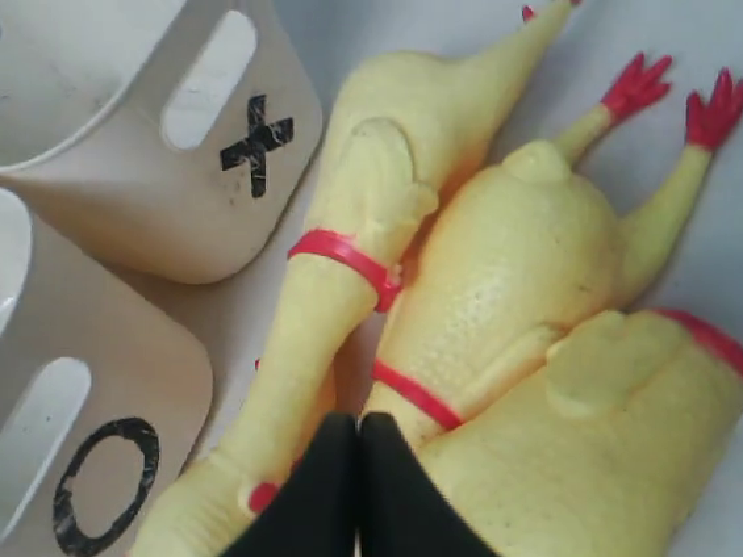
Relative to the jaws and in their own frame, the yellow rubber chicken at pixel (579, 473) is 6.7 cm to the right, 5.1 cm down and 6.5 cm forward.
